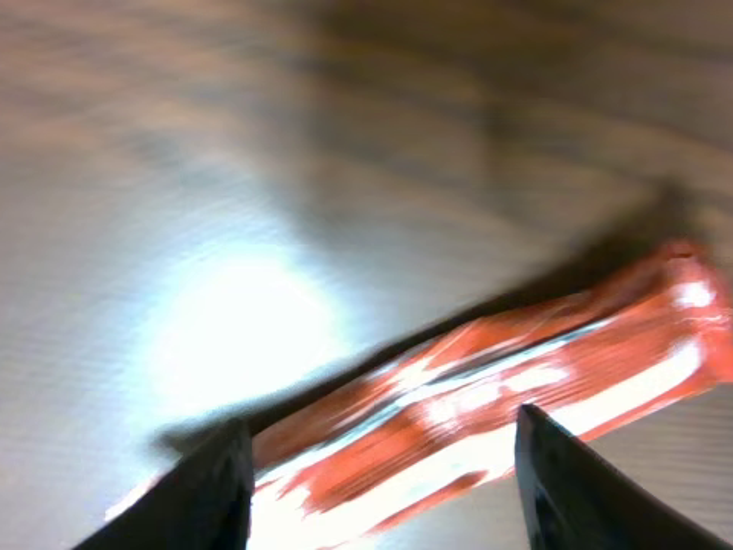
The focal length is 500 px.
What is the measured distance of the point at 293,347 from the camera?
148mm

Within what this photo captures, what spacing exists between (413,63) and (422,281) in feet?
0.192

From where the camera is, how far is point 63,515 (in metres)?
0.164

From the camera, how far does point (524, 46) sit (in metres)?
0.124

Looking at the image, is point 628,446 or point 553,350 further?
point 628,446

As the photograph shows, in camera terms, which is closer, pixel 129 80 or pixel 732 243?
pixel 129 80

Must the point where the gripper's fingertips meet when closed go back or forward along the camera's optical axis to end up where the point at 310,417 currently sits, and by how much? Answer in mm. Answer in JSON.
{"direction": "forward", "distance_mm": 56}

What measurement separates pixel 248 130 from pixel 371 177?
34 mm

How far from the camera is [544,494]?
79 mm

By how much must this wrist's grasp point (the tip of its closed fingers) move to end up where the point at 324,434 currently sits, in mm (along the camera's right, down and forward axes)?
(-13, 13, 53)

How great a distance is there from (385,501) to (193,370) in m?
0.069

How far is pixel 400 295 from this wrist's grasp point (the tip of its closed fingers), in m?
0.058

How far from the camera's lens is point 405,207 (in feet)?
0.445

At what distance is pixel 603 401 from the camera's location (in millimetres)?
144

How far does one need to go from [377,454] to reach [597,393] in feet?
0.219

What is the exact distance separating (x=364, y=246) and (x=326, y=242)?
1.1 centimetres

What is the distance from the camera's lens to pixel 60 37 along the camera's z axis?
0.384 ft

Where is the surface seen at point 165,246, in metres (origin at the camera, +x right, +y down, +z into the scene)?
(-0.055, -0.008, 0.136)

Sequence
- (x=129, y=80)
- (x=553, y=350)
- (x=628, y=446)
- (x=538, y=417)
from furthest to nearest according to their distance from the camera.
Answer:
(x=628, y=446), (x=553, y=350), (x=129, y=80), (x=538, y=417)

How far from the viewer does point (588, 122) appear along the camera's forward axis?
0.131m

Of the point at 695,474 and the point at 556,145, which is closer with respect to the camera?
the point at 556,145

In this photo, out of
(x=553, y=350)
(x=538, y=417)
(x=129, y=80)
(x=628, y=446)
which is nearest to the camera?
(x=538, y=417)

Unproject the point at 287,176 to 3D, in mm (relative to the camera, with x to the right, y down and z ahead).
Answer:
(-21, -26, 131)

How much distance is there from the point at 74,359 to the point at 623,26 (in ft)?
0.577

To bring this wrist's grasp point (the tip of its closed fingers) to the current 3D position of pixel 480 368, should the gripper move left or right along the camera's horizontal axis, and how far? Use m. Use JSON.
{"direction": "right", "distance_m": 0.033}

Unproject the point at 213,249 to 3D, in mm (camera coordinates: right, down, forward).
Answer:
(-42, -7, 136)

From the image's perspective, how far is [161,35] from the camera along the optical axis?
0.118 metres
